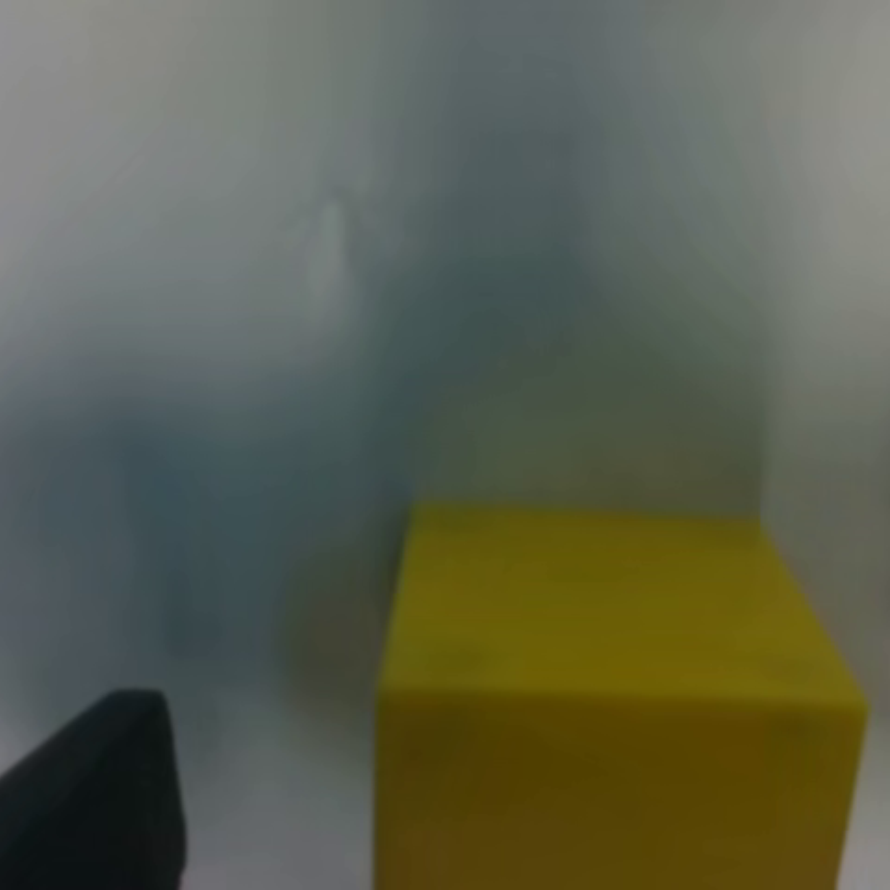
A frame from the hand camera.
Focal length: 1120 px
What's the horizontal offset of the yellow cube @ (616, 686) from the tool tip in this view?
right by 0.4 centimetres
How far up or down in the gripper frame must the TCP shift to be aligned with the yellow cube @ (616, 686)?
up by 1.8 centimetres
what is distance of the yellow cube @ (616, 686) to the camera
~10.0 centimetres
